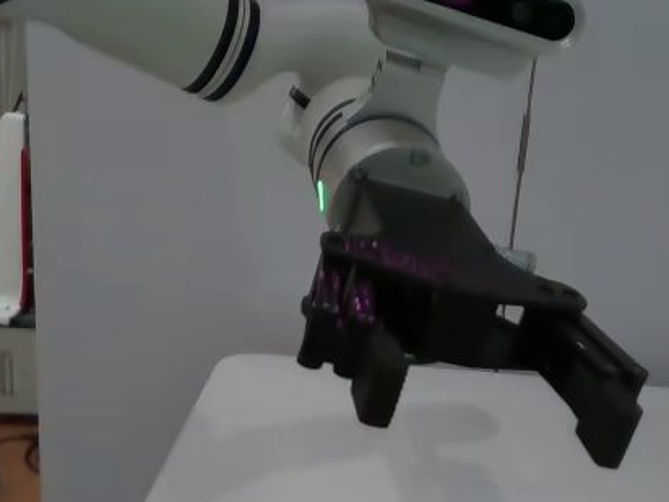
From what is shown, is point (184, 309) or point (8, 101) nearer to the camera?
point (184, 309)

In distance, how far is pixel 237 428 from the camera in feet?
2.041

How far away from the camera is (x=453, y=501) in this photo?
22.06 inches

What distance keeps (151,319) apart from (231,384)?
0.124 metres

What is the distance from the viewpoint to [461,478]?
1.919ft

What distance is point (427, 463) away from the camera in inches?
23.59

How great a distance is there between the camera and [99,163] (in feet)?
2.412

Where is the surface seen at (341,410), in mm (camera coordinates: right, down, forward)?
(5, 106, 656)

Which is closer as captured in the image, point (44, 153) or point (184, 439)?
point (184, 439)

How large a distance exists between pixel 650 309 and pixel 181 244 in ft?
1.191

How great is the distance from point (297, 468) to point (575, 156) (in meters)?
0.307

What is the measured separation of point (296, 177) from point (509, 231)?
16.4cm

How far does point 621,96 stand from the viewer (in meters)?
0.696

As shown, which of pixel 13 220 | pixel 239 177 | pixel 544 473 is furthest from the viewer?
pixel 13 220

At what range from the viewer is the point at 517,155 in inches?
27.94

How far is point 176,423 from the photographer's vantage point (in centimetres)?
80.4

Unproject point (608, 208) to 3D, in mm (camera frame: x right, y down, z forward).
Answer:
(204, -32, 722)

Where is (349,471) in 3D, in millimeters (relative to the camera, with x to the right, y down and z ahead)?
(9, 130, 581)

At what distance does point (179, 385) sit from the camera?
79.3 centimetres

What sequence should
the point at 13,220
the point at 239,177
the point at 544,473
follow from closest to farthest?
the point at 544,473 → the point at 239,177 → the point at 13,220

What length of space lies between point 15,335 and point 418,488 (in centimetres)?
137.2

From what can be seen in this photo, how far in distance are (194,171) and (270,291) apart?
0.108 meters

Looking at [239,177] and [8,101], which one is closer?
[239,177]
